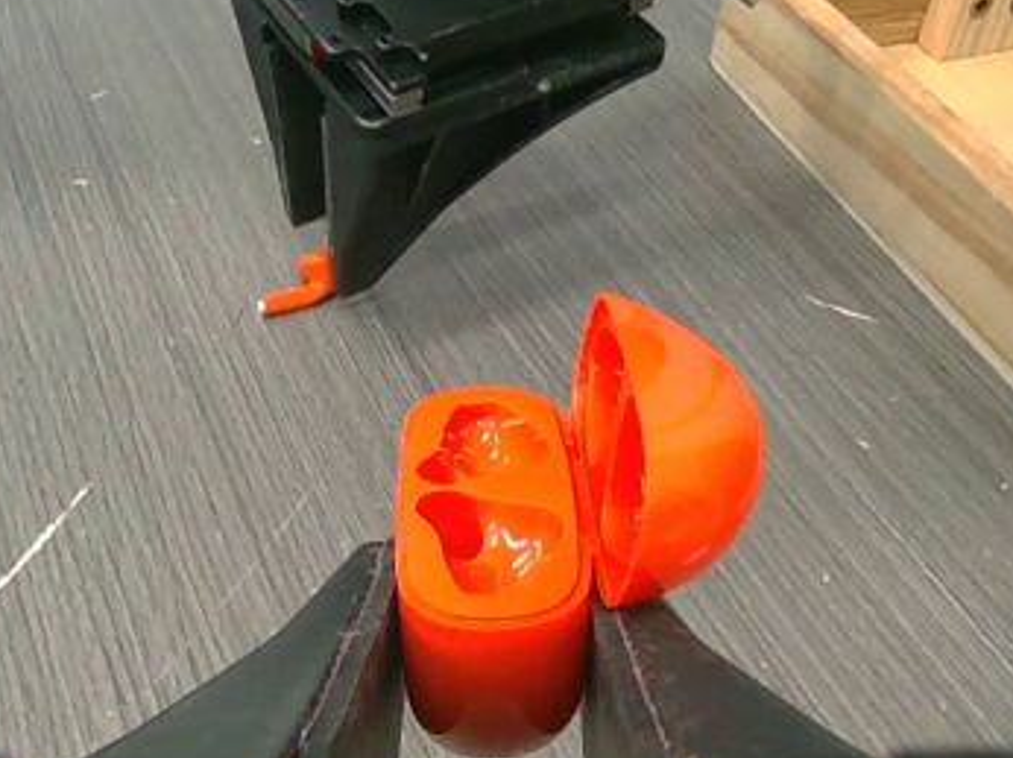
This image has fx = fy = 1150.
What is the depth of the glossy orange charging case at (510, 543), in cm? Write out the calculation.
Actual size ≈ 4.6 cm
Edges: (404, 660), (698, 338)
Size in the image = sqrt((698 - 404)^2 + (660 - 338)^2) = 436 px
Depth = focal length * actual size / size in the image = 1150 * 4.6 / 436 = 12.1 cm
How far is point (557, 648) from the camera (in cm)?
11.5
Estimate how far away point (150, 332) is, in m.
0.357
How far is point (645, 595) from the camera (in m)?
0.114
